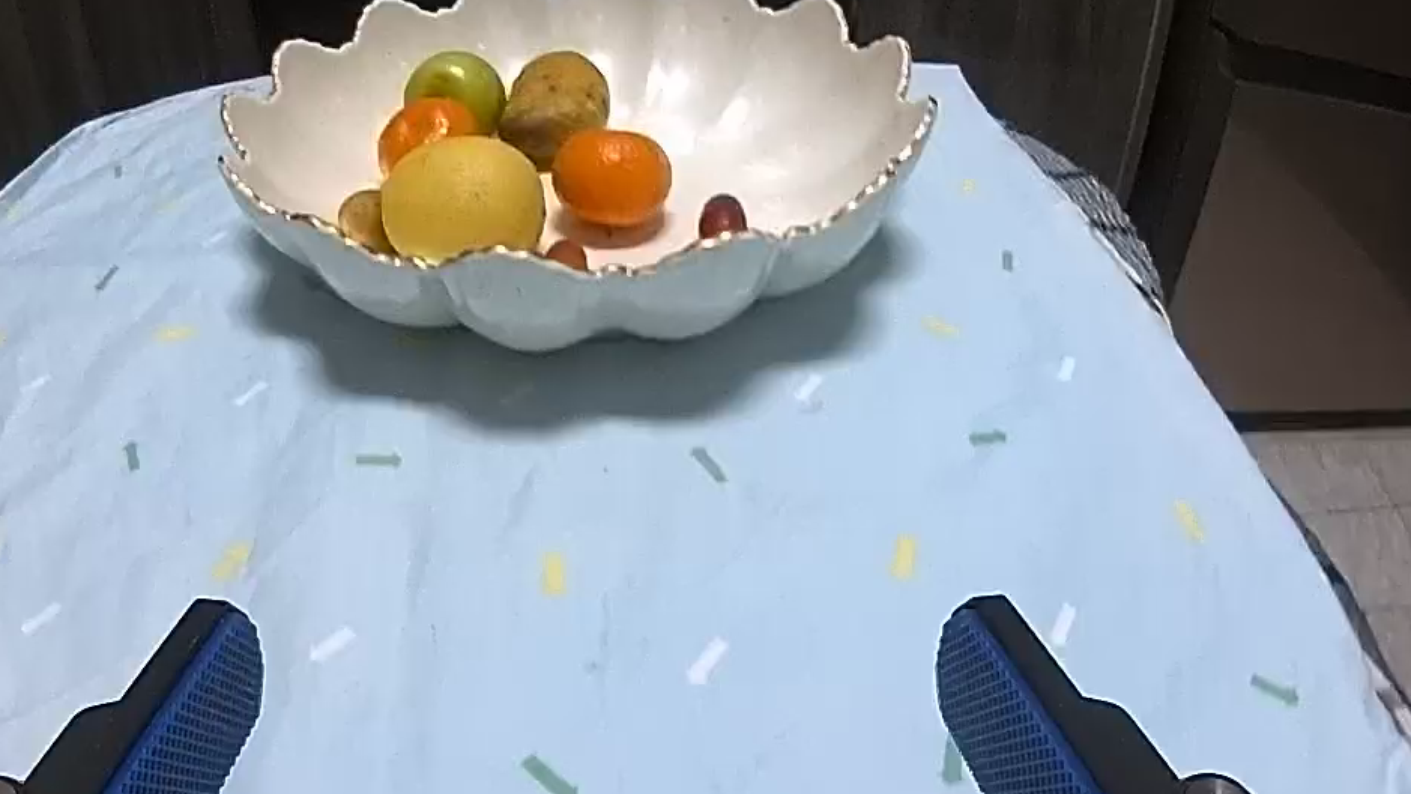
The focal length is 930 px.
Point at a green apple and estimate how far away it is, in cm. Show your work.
Location: (454, 83)
Opposite edges: (415, 67), (506, 104)
Span in the image = sqrt((506 - 415)**2 + (104 - 67)**2) = 98 px
Actual span ~ 4.6 cm
Depth = focal length * actual span / span in the image = 930 * 4.6 / 98 = 43.7 cm
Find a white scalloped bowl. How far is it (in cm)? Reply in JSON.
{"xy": [734, 93], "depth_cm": 45.1}
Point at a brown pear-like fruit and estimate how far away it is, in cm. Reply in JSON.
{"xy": [556, 106], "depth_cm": 40.8}
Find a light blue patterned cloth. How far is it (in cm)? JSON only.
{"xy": [585, 563], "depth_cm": 25.2}
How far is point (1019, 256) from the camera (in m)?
0.357
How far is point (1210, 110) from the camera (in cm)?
72.8
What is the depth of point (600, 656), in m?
0.226
